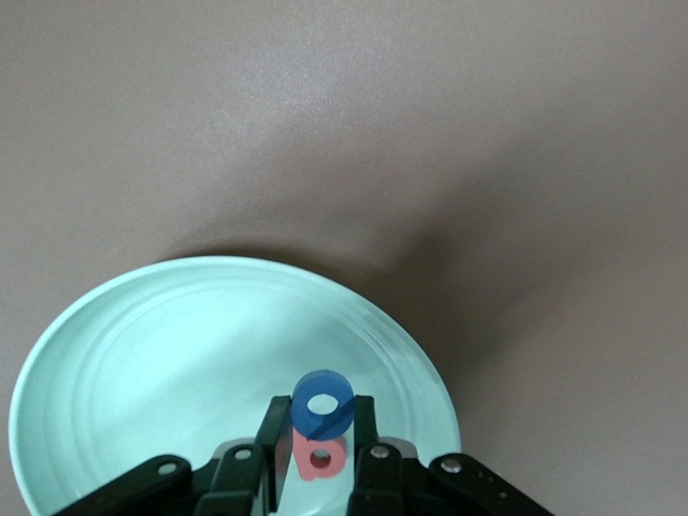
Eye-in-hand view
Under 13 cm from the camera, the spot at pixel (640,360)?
no
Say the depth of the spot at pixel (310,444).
about 18.9 cm
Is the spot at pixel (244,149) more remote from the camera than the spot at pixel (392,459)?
yes
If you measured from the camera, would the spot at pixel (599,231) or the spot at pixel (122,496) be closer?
the spot at pixel (122,496)
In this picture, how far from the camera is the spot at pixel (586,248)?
about 18.6 cm
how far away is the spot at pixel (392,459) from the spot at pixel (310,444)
about 8.5 cm
